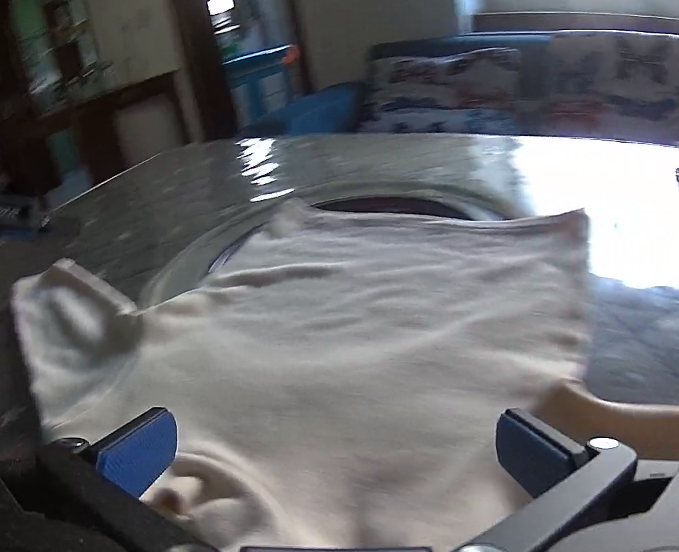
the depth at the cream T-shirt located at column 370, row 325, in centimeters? 30 centimeters.
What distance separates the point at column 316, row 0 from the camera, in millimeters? 2116 millimeters.
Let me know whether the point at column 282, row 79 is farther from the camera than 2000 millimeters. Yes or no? Yes.
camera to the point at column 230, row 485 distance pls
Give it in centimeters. 20 centimeters.
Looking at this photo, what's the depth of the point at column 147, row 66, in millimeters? 2789 millimeters.
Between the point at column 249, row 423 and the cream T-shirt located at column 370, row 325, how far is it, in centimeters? 10 centimeters.
